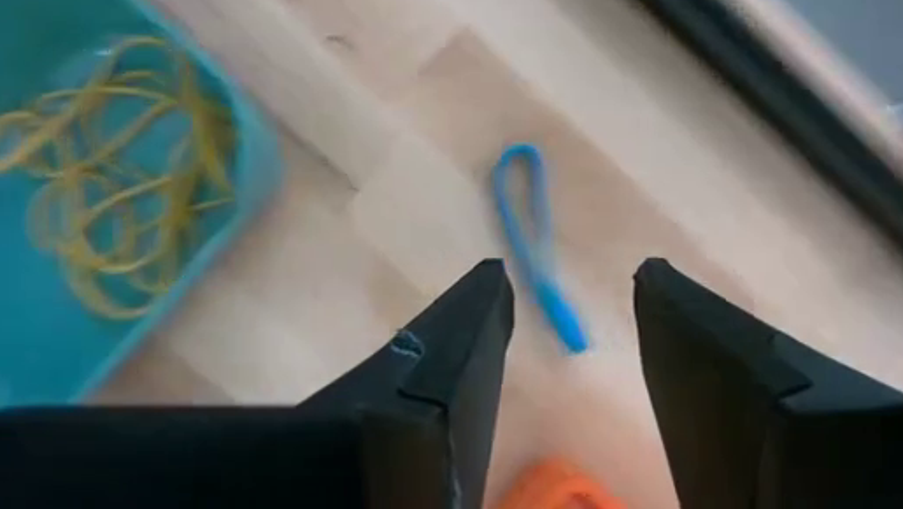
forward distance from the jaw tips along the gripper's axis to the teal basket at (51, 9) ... 3.6 in
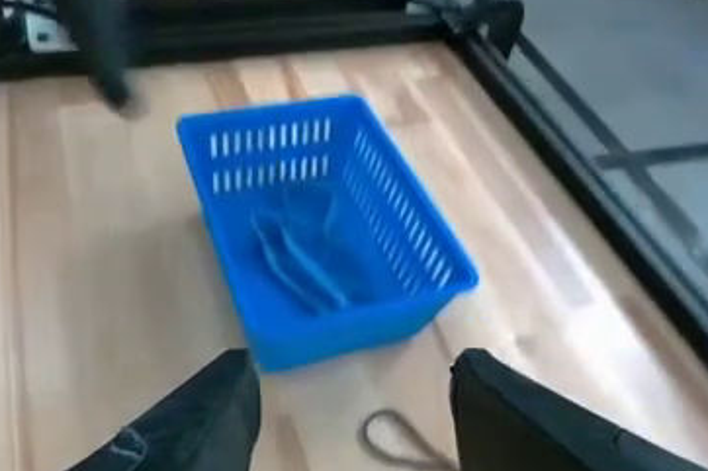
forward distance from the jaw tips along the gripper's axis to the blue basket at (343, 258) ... 10.0 in
